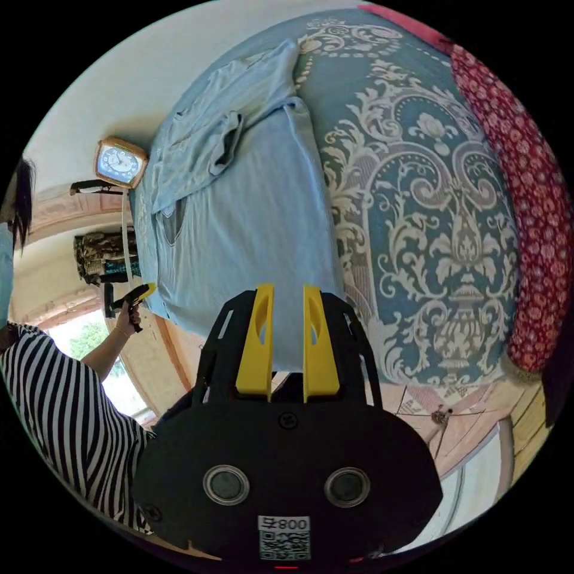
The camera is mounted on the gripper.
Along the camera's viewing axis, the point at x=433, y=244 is 5.1 in out.
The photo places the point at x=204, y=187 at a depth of 13.5 in.
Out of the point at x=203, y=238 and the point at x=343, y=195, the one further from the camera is the point at x=203, y=238.
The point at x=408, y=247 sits 5.7 in from the camera.
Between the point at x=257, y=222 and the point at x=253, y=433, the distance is 11.7 in.
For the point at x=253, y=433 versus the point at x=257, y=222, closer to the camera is the point at x=253, y=433.
